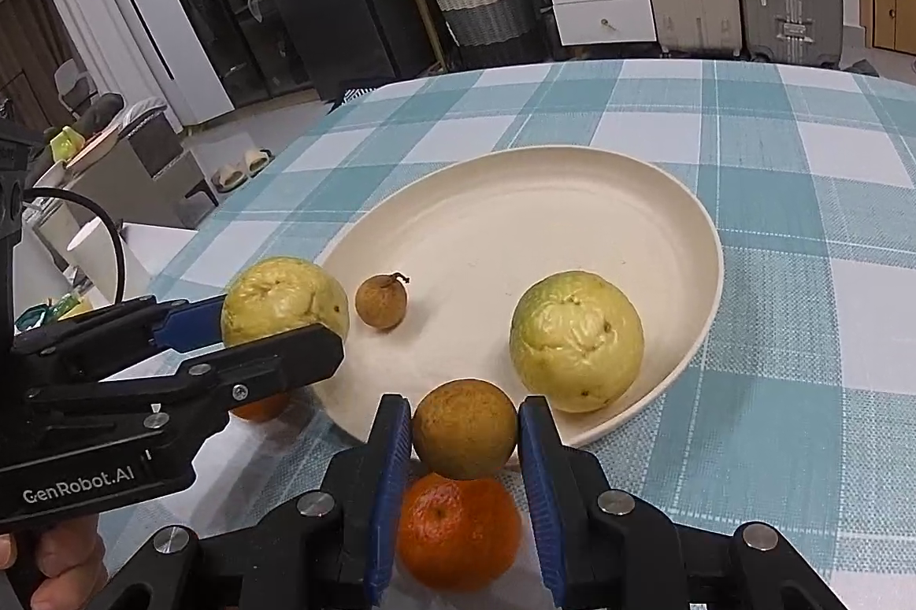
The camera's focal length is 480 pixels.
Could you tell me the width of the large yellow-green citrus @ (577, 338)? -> 48 mm wide.
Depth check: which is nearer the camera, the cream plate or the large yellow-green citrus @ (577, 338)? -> The large yellow-green citrus, I think.
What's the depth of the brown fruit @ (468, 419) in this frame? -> The camera is 119 mm from the brown fruit @ (468, 419).
